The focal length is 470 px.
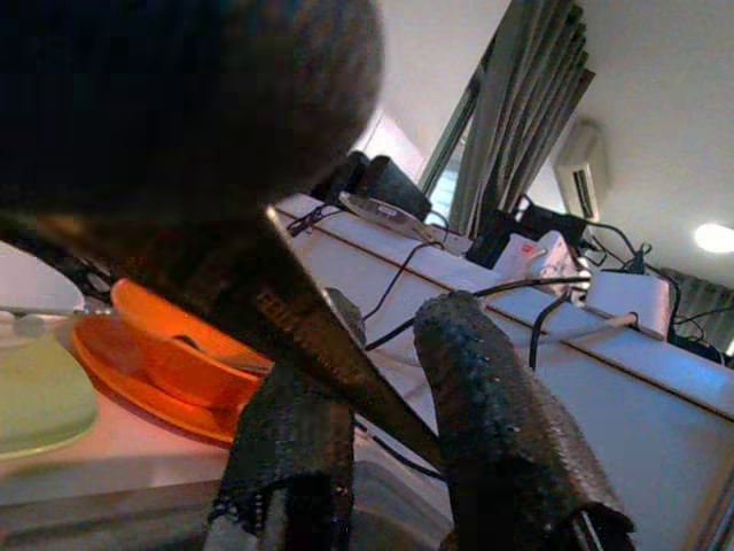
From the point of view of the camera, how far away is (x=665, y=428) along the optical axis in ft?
1.27

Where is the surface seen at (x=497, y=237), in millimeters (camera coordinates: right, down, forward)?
(167, -45, 573)

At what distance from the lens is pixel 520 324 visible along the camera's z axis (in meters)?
0.47

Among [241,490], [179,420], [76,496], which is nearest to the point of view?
[241,490]

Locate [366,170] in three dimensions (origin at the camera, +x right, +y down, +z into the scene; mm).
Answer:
(5, -157, 702)

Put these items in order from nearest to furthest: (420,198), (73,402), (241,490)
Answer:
1. (241,490)
2. (73,402)
3. (420,198)

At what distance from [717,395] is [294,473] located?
44.0 centimetres

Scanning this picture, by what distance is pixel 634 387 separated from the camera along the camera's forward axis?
16.03 inches

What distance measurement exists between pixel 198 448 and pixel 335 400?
302 mm

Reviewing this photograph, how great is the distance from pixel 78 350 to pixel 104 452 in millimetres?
117

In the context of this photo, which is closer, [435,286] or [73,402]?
[73,402]

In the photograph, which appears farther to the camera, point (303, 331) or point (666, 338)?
point (666, 338)

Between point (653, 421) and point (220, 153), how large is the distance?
18.10 inches

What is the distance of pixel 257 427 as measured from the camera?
0.07 meters

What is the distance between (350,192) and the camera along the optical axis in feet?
2.42

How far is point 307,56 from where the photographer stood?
4.2 cm

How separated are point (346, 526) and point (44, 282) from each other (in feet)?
1.07

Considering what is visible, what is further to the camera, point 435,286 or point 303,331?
point 435,286

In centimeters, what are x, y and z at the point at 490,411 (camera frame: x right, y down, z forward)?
(1.7, 1.9, 6.3)

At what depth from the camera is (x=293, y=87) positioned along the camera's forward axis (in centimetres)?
4.2

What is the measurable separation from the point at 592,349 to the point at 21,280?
46.0 centimetres

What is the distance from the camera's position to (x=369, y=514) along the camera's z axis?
0.36m

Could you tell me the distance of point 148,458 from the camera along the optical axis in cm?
29.0
